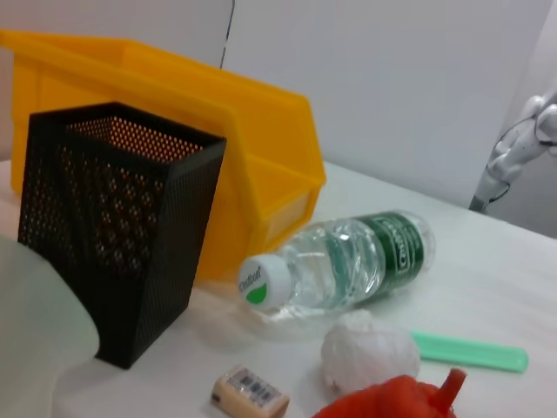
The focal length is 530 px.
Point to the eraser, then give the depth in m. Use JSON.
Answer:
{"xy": [250, 394], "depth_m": 0.254}

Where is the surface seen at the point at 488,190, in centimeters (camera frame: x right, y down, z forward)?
(74.1, -7.2, 183.5)

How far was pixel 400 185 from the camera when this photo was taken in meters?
0.747

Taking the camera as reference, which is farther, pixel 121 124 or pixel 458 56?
pixel 458 56

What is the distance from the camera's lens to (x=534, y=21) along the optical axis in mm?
649

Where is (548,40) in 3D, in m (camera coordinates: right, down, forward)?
(1.117, -0.693, 2.167)

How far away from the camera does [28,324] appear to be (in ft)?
0.698

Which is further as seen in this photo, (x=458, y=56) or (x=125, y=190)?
(x=458, y=56)

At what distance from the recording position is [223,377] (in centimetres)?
25.8

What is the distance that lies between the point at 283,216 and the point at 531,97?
7.193 feet

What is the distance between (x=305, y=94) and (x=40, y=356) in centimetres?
62.2

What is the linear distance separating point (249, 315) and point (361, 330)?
0.087m

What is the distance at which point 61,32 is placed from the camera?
0.485 meters

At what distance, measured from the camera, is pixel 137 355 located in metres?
0.269

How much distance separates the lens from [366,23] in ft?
2.329

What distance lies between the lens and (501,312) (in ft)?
1.424

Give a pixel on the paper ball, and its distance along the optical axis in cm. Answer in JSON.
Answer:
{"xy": [371, 355], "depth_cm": 26.1}

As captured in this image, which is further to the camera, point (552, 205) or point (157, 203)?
point (552, 205)

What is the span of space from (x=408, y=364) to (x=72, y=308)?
0.532 ft

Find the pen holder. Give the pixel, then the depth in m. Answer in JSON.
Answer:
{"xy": [114, 235], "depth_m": 0.241}
